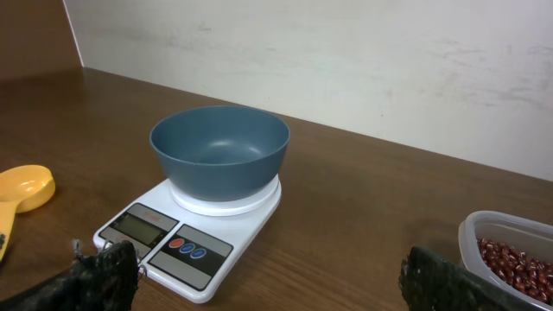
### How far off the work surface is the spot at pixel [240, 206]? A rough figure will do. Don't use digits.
four centimetres

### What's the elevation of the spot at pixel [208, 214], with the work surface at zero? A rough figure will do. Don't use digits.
three centimetres

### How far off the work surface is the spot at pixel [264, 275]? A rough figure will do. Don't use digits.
zero centimetres

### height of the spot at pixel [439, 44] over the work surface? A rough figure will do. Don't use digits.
twenty centimetres

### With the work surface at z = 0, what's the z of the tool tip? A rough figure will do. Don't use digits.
eighteen centimetres

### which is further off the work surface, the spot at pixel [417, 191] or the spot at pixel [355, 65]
the spot at pixel [355, 65]

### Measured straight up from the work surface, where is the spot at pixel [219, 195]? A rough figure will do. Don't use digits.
six centimetres

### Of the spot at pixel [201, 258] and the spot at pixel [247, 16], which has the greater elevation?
the spot at pixel [247, 16]

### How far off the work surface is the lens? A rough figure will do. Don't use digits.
twenty-five centimetres

